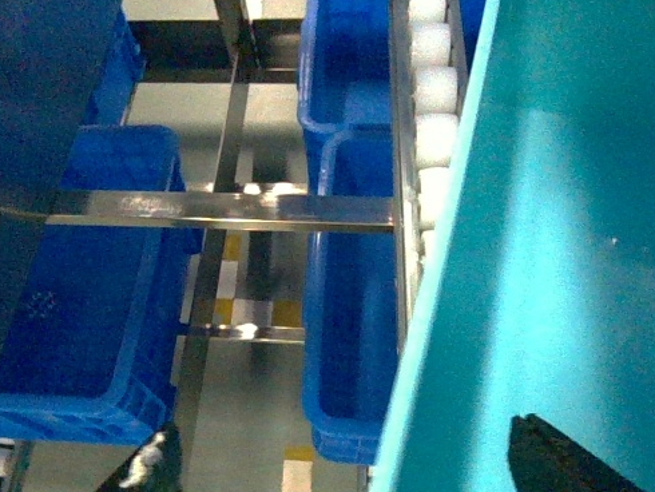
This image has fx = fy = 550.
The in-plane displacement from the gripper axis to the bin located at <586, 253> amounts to 11.3cm to the right and 2.3cm down.
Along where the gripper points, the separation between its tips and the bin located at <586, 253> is 13.5cm.
